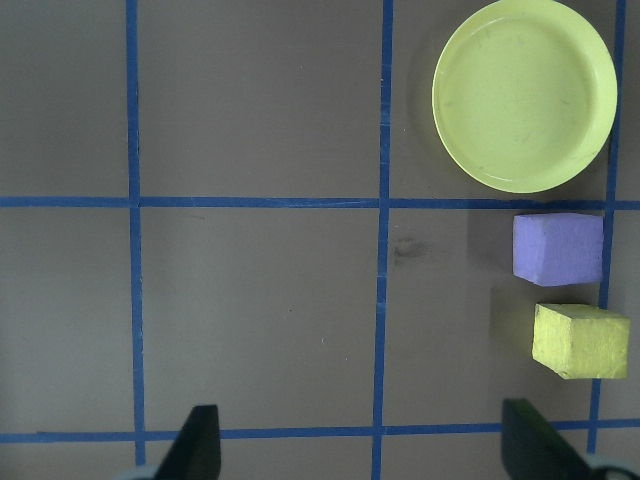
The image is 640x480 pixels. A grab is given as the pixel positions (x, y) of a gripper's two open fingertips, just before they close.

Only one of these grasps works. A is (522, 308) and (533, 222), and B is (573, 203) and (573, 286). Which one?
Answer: B

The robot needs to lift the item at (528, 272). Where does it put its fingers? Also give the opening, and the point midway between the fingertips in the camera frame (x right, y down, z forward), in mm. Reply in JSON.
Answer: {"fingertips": [[548, 203], [564, 288]], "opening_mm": 85, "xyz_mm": [226, 7, 449]}

